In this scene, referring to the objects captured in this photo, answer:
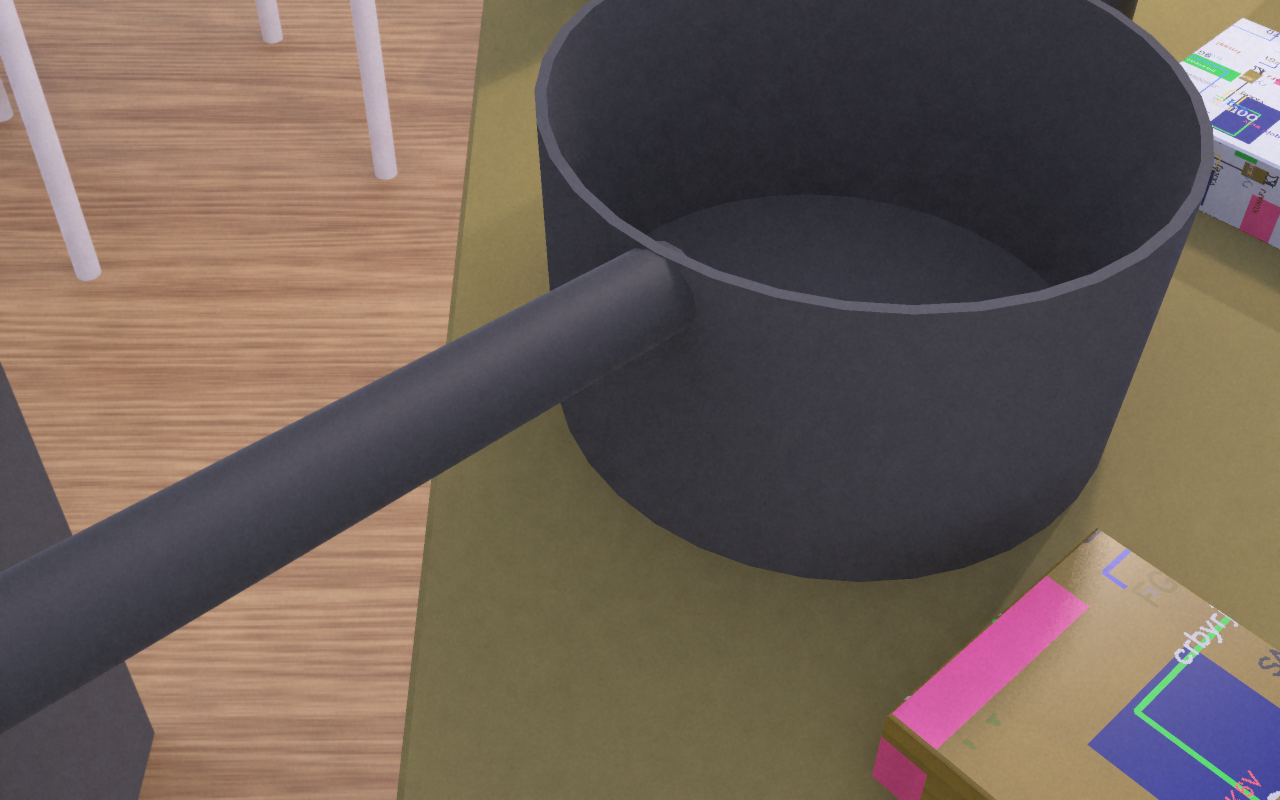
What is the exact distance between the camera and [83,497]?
1.436m

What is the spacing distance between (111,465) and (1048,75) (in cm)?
124.5

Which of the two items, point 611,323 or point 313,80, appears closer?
point 611,323

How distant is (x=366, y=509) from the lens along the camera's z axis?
25.9 cm

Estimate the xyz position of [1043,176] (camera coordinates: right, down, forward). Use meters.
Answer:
(0.123, -0.068, 0.440)

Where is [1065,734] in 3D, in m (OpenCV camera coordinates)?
(0.092, 0.072, 0.311)

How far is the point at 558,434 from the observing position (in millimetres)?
411

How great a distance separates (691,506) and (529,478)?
52mm

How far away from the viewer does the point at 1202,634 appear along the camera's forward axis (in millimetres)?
331

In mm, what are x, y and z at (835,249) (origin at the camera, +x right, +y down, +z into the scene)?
(63, -49, 465)

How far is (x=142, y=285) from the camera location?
5.468 feet

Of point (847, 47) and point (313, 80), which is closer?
point (847, 47)

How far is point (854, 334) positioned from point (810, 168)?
0.589 ft

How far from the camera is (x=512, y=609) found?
14.45 inches

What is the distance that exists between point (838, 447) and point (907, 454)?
0.017 m

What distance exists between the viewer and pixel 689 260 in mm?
318

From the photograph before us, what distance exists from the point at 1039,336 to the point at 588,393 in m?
0.121

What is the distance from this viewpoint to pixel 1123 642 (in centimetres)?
32.9

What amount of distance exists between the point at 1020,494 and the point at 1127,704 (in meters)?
0.065

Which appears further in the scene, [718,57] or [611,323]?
[718,57]

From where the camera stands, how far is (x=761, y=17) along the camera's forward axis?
43.8 cm

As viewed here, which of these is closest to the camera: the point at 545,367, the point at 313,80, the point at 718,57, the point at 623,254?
the point at 545,367

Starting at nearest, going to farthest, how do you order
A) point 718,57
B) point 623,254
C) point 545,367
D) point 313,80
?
point 545,367
point 623,254
point 718,57
point 313,80
